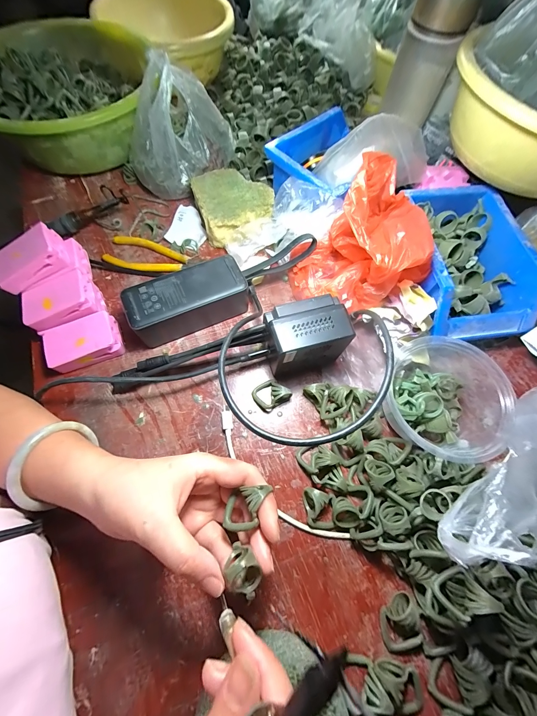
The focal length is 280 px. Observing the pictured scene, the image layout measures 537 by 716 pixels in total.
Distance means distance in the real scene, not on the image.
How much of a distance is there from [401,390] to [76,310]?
1.152 feet

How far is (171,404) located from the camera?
30.5cm

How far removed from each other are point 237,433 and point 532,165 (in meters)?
0.406

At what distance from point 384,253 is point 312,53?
51.2 cm

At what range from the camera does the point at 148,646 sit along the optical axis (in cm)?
23.0

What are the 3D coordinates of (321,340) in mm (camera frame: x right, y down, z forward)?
(49, -16, 261)

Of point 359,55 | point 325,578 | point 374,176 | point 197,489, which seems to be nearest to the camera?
point 197,489

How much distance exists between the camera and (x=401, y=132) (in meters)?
0.319

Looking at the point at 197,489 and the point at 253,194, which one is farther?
the point at 253,194

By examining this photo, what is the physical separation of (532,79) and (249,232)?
31.7 cm

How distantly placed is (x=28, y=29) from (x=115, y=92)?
176 millimetres

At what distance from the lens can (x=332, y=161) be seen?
33.7cm

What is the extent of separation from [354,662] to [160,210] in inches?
21.18

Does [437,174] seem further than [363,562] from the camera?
Yes

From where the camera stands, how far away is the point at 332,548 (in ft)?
0.852

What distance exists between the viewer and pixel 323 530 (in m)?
0.263

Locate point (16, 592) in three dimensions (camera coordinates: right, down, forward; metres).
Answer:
(-0.148, 0.137, 0.167)

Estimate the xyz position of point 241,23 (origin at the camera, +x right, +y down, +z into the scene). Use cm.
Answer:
(-6.0, -73.2, 61.6)

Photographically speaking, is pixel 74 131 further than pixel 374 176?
Yes

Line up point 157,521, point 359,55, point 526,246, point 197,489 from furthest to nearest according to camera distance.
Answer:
1. point 359,55
2. point 526,246
3. point 197,489
4. point 157,521

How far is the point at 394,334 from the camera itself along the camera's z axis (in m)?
0.301

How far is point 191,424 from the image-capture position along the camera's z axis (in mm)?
297

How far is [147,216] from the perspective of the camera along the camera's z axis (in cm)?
40.3
